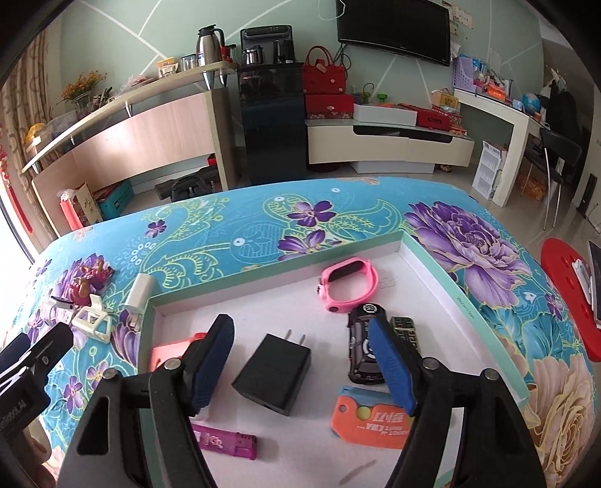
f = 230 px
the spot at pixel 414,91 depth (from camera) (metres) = 1.27
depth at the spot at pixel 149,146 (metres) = 1.09
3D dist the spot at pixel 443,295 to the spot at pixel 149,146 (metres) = 1.59
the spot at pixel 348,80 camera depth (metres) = 1.18
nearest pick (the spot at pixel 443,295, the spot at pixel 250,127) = spot at pixel 443,295
